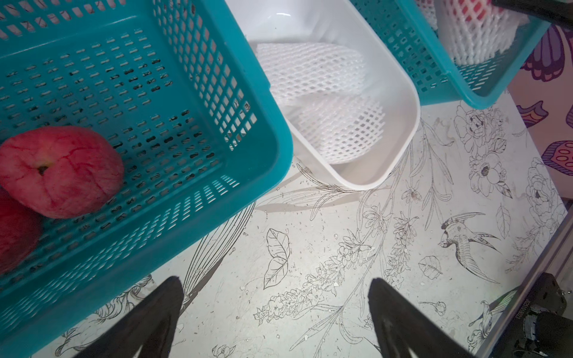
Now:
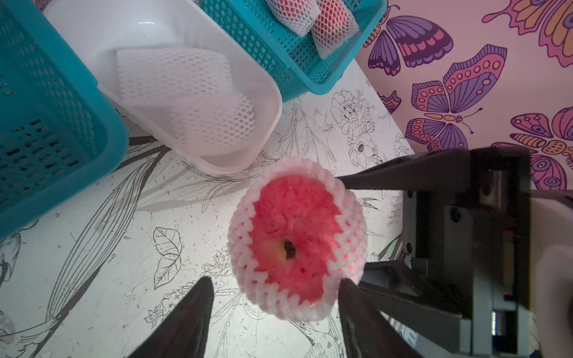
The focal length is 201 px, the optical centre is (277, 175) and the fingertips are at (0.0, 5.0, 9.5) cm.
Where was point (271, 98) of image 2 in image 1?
[406, 105]
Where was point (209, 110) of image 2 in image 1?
[340, 115]
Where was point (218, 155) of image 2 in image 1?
[338, 164]
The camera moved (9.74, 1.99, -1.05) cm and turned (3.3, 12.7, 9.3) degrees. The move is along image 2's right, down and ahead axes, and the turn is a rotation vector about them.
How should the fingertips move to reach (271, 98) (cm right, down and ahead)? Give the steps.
Same point in image 1: (406, 105)
Lens distortion: small
With the camera's turn undone = (406, 105) rotated by (-3.3, -12.7, -9.3) degrees = (338, 110)
Parallax in x = 338 − 271 = 67 px
Pixels from centre = 338 − 277 = 61 px
Depth = (focal length × move right − pixels from centre × move ahead) / parallax = (201 × 9.74 − 61 × (-1.05)) / 67 = (1957.74 − (-64.05)) / 67 = 2021.79 / 67 = 30.2 cm
Right of the camera ≈ -0.8 cm
Down from the camera ≈ -10.9 cm
From the fingertips = (right, down, depth) − fingertips = (-0.8, -10.9, 30.2) − (0.0, 5.0, 9.5) = (-0.8, -15.9, 20.7) cm
Between the fingers? no
